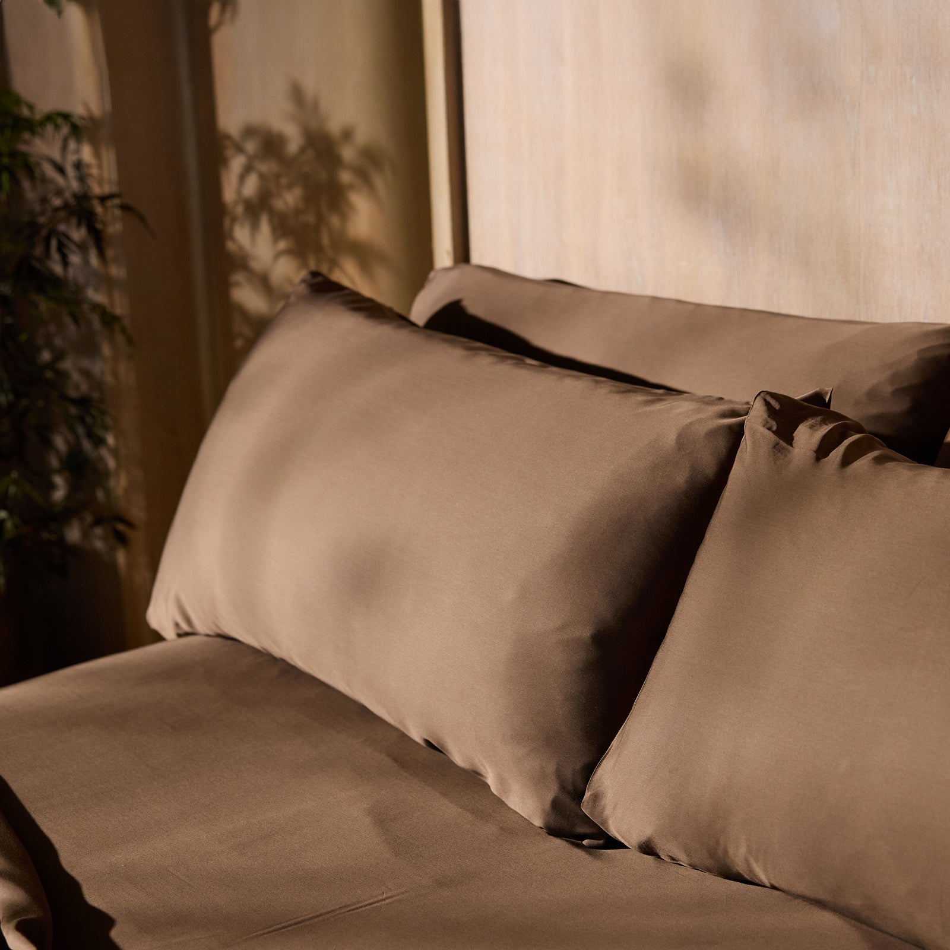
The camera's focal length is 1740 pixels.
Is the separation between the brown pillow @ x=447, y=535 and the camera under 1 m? No
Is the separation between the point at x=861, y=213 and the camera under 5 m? Yes
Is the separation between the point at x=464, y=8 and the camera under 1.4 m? No
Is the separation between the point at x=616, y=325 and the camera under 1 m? No
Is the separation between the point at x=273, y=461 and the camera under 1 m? No
